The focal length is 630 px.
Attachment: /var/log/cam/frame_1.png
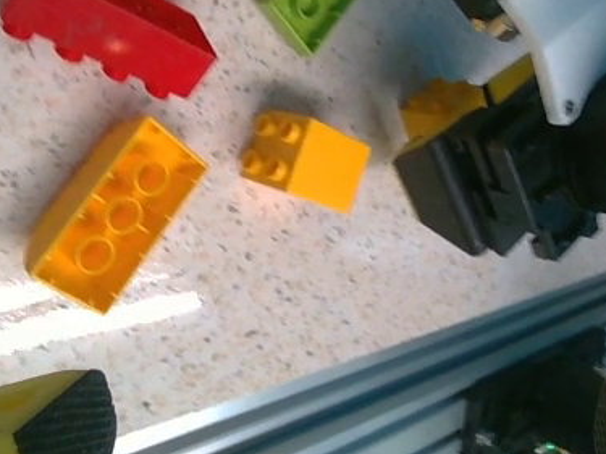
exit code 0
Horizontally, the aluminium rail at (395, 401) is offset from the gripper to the right.
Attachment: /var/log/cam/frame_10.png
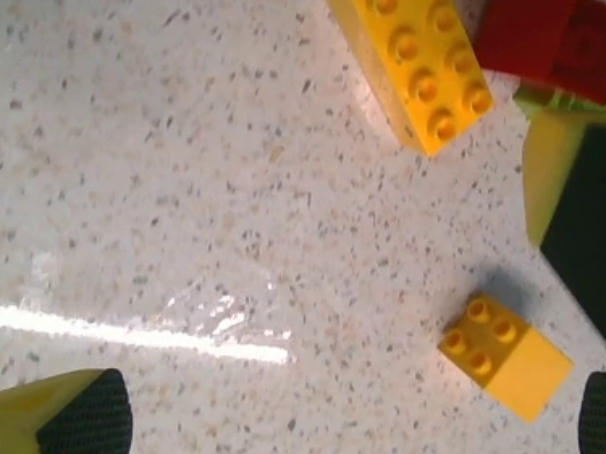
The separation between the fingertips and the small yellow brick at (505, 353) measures 0.167 m.
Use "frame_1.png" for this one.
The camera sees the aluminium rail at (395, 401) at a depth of 0.378 m.
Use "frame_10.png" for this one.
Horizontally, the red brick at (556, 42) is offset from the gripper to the right.
